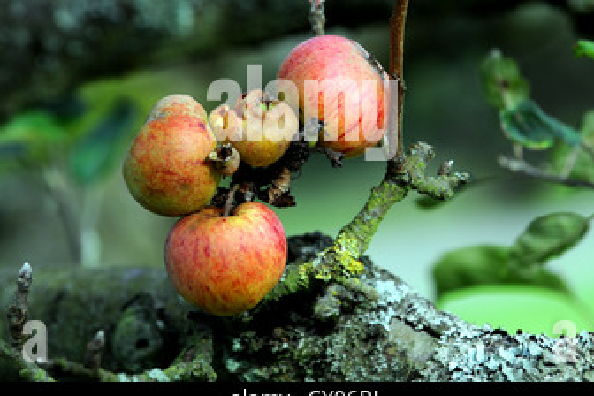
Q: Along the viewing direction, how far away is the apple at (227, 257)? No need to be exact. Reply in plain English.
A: The apple at (227, 257) has a depth from the camera of 61 centimeters.
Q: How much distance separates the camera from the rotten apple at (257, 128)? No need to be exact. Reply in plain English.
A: Seen from the camera, the rotten apple at (257, 128) lies at a depth of 62 centimeters.
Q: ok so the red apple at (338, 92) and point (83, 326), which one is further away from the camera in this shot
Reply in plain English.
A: Measured from the camera, the farther of the red apple at (338, 92) and point (83, 326) is point (83, 326).
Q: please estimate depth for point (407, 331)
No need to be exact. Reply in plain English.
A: Point (407, 331) is at a depth of 68 centimeters.
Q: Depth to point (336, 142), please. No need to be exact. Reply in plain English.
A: The distance from the camera to point (336, 142) comes out to 64 centimeters.
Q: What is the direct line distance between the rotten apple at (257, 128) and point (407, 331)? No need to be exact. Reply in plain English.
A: The rotten apple at (257, 128) and point (407, 331) are 15 centimeters apart.
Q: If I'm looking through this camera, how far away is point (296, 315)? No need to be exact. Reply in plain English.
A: The range from the camera to point (296, 315) is 69 centimeters.
